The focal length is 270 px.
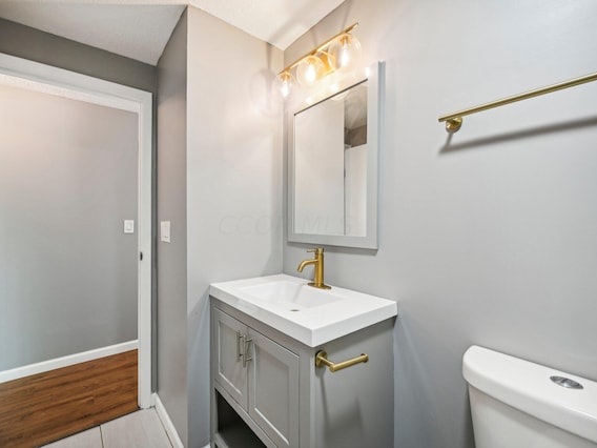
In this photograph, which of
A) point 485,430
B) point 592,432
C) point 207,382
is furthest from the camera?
point 207,382

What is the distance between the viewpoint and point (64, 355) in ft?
7.07

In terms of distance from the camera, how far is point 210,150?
4.55 feet

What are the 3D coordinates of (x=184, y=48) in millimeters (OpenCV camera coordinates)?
(-583, -890, 1363)

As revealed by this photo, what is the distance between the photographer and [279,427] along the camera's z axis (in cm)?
95

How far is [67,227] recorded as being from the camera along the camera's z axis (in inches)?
85.6

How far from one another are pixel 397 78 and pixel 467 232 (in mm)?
664

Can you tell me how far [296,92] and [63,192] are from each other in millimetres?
2074

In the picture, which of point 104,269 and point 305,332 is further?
point 104,269

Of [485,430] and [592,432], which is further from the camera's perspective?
[485,430]

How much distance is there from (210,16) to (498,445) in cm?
200

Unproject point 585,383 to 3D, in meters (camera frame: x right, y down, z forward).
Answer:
(0.69, 0.39, 0.70)

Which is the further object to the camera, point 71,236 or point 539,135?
point 71,236

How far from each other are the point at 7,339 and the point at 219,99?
7.84 feet

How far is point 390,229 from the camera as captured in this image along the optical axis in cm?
115

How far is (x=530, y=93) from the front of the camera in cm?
74

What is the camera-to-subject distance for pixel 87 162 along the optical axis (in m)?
2.25

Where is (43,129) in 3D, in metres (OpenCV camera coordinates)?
(-2.03, -0.75, 2.07)

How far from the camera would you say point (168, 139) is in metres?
1.58

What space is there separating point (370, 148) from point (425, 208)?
344 millimetres

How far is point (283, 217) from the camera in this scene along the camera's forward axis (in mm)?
1676

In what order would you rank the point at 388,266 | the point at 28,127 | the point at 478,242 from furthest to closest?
the point at 28,127 > the point at 388,266 > the point at 478,242

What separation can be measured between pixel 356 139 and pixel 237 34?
911mm
